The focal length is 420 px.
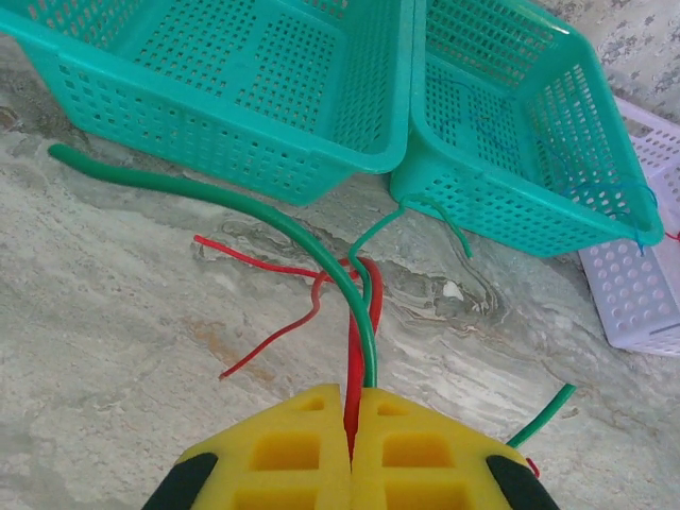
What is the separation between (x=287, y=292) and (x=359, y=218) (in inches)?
4.12

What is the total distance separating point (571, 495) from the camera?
0.324 meters

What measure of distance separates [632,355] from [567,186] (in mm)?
193

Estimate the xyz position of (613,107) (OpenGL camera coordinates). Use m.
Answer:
(0.302, 0.167, -0.464)

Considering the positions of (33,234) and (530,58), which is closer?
(33,234)

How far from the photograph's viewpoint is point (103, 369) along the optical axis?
0.796ft

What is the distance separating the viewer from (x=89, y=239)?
0.275 m

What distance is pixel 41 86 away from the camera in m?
0.315

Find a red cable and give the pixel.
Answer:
(355, 351)

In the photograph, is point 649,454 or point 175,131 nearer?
point 175,131

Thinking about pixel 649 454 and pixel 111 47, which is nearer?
pixel 111 47

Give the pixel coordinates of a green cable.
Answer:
(227, 202)

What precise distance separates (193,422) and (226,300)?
8.2cm

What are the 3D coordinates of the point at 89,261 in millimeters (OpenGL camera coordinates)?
(-166, -4, -268)

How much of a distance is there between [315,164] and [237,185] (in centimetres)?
9.1

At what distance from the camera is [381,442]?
0.223ft

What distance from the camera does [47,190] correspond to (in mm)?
279

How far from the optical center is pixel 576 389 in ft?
1.248

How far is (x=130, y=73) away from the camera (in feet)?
0.728

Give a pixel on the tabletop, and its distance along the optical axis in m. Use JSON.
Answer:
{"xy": [117, 340], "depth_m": 0.252}
